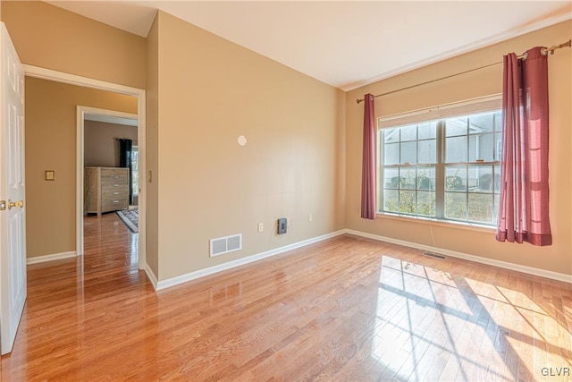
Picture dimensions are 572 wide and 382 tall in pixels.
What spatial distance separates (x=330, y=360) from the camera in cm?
153

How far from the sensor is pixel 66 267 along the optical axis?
293cm

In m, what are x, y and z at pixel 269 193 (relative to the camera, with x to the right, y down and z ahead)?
(-0.23, 0.04, 3.42)

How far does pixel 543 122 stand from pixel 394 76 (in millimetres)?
1971

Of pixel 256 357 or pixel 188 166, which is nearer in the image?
pixel 256 357

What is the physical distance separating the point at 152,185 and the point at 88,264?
4.88 feet

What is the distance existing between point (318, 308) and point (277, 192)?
1.77 m

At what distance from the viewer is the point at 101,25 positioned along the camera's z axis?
2.60 meters

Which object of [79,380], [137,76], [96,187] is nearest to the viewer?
[79,380]

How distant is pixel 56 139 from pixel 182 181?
2.11m

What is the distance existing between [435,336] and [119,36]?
414 centimetres

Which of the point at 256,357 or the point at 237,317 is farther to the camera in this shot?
the point at 237,317

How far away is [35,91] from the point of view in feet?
10.1

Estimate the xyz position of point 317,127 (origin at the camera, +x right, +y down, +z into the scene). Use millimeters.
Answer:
(539, -1077, 4133)

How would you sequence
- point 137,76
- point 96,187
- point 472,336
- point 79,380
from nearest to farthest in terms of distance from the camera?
point 79,380 < point 472,336 < point 137,76 < point 96,187

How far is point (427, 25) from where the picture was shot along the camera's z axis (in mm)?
2623

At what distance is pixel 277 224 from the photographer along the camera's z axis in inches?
139

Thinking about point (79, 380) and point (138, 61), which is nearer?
point (79, 380)

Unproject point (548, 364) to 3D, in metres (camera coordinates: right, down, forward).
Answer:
(1.61, 1.06, 1.49)

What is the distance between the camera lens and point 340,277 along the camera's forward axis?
2744 mm

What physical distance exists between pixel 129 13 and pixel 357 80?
10.8 feet

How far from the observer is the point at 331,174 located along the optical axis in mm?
4445

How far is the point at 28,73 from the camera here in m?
2.25
